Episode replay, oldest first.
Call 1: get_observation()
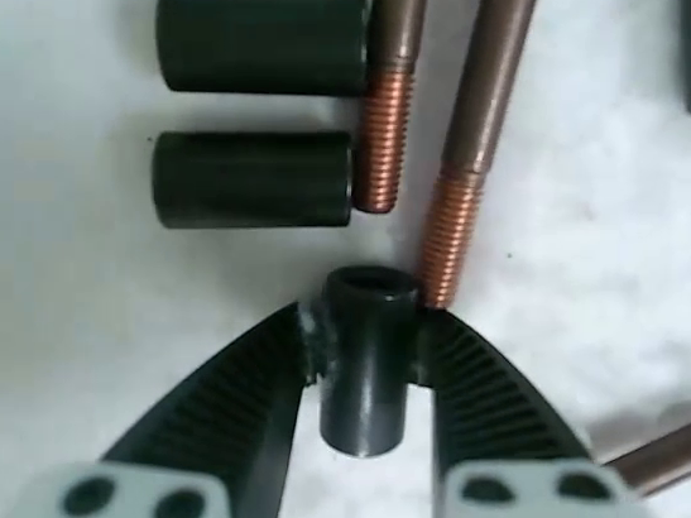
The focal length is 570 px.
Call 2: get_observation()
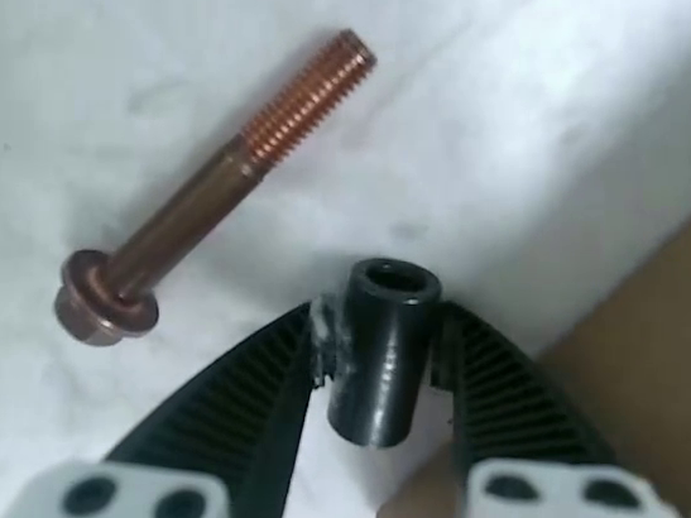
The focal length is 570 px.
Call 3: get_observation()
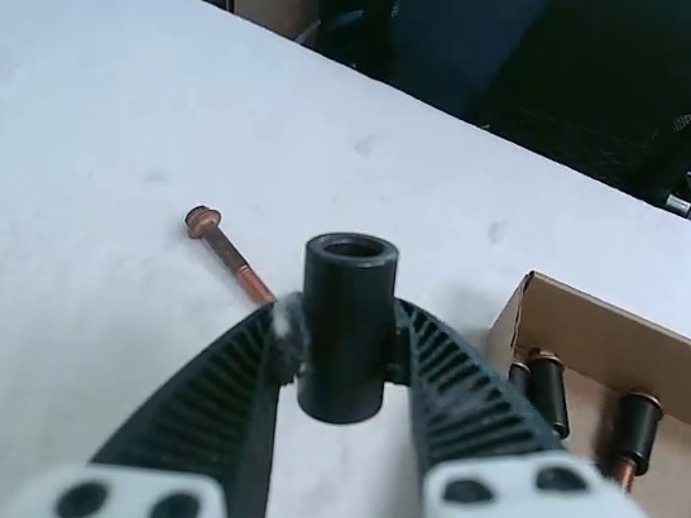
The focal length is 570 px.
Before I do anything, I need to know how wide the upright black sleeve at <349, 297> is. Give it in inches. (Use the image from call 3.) 0.8 inches
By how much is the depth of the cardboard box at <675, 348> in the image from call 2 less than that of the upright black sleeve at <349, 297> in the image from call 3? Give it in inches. 0.8 inches
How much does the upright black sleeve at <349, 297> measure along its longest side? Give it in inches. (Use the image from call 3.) 1.7 inches
